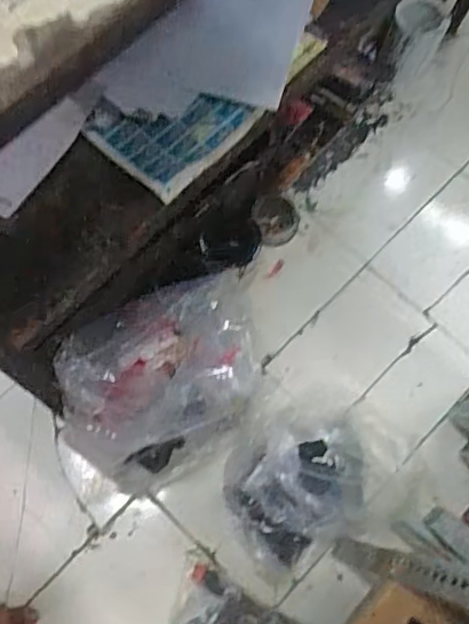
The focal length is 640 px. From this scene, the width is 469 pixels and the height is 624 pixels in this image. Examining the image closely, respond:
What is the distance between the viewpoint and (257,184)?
1.169m

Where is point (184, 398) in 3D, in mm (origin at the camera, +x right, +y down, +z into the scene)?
(-73, 126, 934)

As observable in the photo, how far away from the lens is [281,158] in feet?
3.964

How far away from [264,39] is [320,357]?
0.566 meters

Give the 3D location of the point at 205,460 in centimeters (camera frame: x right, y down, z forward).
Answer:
(-5.0, 25.2, 109.4)

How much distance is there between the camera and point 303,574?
1.072 m

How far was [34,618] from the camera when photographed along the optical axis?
1039 mm

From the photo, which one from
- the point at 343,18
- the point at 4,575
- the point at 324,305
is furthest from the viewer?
the point at 324,305

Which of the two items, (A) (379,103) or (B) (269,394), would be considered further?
(A) (379,103)

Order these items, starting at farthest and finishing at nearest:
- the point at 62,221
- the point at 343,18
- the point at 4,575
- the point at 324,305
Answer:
the point at 324,305
the point at 4,575
the point at 343,18
the point at 62,221

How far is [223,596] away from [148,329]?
0.437 metres

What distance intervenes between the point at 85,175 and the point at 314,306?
58.0 centimetres

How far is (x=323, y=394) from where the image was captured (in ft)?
3.822

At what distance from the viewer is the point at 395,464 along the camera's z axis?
1.122m

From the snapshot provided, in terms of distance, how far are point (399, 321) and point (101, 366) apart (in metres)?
0.580

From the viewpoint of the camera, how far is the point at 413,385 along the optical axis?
117.8 centimetres

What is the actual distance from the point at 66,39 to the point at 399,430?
908 mm

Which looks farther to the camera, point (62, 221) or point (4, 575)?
point (4, 575)

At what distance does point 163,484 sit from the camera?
1.109m

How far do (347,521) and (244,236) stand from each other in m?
0.538

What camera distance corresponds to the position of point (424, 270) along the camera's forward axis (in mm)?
1253

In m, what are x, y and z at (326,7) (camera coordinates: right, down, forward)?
(0.125, -0.415, 0.865)

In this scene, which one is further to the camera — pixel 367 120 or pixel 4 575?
pixel 367 120
